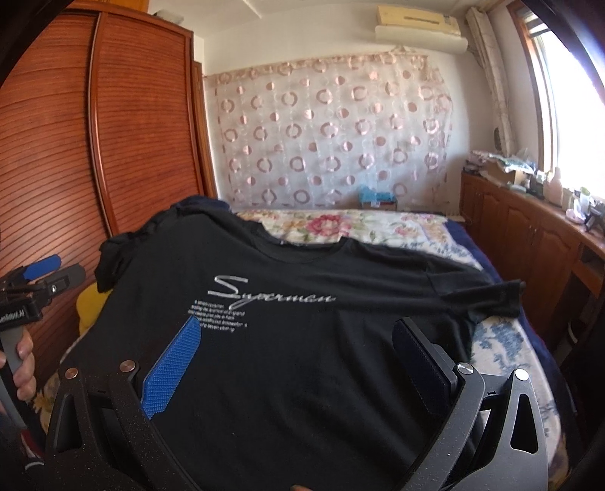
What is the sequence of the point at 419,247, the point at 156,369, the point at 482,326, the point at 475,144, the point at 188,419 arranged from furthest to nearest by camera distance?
the point at 475,144 → the point at 419,247 → the point at 482,326 → the point at 188,419 → the point at 156,369

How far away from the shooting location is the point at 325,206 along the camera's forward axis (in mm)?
2133

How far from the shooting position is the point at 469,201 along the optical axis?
5.222 feet

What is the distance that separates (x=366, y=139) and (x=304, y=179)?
0.674m

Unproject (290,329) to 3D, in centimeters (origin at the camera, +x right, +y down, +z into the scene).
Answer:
(-0.6, 9.2, 26.1)

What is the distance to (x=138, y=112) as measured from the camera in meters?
0.732

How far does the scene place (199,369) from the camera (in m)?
0.212

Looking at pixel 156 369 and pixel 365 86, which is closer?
pixel 156 369

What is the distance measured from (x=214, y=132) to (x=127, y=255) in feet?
7.049

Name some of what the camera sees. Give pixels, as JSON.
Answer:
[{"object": "bed", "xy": [503, 340]}]

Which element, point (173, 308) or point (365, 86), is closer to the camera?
point (173, 308)

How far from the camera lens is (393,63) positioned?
1.385 m

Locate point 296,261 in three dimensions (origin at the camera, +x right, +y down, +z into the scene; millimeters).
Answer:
(2, 18, 402)

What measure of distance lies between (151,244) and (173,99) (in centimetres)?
110.4

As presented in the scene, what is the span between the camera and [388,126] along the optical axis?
5.501 feet

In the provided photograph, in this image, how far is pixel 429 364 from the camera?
70mm

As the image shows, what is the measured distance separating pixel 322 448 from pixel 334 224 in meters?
1.194

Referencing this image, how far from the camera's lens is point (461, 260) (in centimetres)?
34.8
